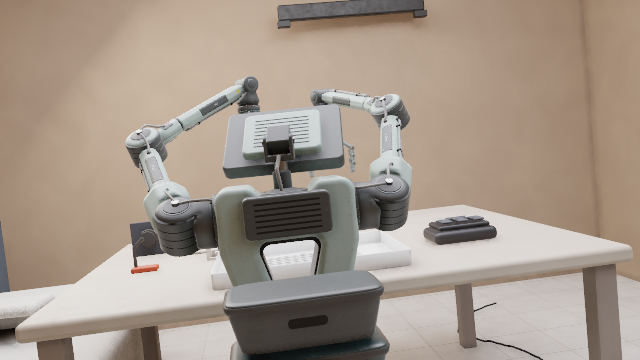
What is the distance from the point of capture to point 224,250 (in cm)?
107.9

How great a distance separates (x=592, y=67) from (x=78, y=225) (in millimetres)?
3624

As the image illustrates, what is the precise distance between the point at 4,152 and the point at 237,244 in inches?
119.91

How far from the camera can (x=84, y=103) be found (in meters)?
3.547

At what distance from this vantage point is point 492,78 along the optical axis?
12.673 feet

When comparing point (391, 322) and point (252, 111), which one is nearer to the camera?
point (252, 111)

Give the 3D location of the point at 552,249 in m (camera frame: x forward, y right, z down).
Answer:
(1.651, 0.688, 0.206)

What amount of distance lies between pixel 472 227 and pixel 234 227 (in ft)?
3.501

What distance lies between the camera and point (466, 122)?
12.649ft

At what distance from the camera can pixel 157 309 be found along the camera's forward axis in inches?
57.16

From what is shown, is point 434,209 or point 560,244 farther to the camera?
point 434,209

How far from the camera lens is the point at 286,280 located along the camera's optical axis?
36.70 inches

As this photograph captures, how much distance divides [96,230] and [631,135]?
3.484 m

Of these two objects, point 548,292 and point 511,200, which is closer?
point 548,292

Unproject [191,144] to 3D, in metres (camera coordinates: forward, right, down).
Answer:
(3.639, -0.838, -0.232)

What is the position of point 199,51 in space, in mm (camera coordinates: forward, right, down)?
(3617, -781, -833)

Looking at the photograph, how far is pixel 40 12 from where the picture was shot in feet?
11.448

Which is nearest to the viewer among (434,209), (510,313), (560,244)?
(560,244)

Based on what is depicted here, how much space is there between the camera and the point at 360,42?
3740 millimetres

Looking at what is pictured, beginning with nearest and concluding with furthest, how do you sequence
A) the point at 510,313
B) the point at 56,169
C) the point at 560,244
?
the point at 560,244, the point at 510,313, the point at 56,169

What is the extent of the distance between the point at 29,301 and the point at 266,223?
6.102 ft

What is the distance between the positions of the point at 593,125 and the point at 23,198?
12.686 ft

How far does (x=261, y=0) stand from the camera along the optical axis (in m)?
3.649
